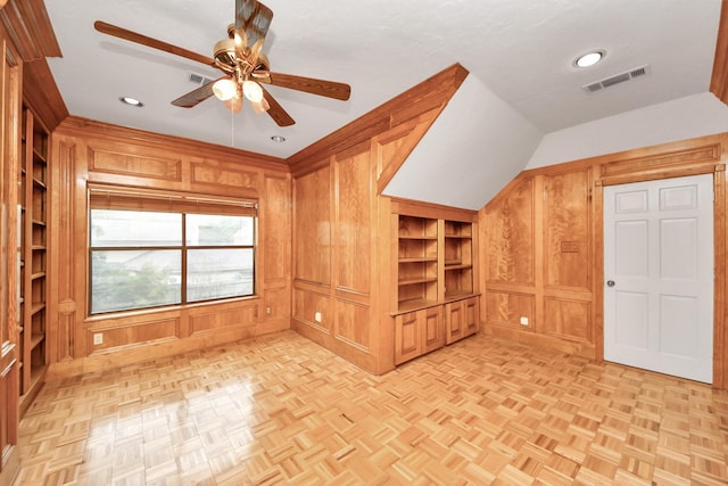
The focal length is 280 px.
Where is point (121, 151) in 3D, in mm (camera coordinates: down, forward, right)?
(-1072, 3332, -2860)

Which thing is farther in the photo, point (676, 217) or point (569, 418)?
point (676, 217)

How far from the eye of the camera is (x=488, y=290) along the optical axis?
4.31 meters

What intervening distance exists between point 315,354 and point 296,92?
2.93 meters

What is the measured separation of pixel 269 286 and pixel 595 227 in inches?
175

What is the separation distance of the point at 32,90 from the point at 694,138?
6022mm

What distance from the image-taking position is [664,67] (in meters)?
2.29

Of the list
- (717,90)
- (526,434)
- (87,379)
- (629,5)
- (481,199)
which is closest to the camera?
(629,5)

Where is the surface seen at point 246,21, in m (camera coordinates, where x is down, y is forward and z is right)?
(-1.05, 1.33, -0.55)

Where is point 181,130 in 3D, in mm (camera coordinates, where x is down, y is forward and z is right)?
(-1338, 3361, -2169)

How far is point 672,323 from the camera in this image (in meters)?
2.95

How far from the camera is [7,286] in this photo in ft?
5.20

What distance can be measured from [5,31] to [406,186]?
295cm

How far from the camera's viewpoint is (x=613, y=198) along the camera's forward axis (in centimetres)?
329

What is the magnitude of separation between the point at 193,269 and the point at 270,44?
123 inches

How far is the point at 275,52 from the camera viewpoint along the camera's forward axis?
2.01 m

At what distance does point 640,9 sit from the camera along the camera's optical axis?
1711 mm

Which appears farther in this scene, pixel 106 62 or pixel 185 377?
pixel 185 377

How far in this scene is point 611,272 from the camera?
3301mm

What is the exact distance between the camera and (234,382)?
2.85 meters

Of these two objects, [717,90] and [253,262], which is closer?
[717,90]

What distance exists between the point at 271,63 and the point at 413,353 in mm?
3177

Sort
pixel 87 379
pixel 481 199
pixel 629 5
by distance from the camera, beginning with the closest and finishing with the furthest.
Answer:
1. pixel 629 5
2. pixel 87 379
3. pixel 481 199
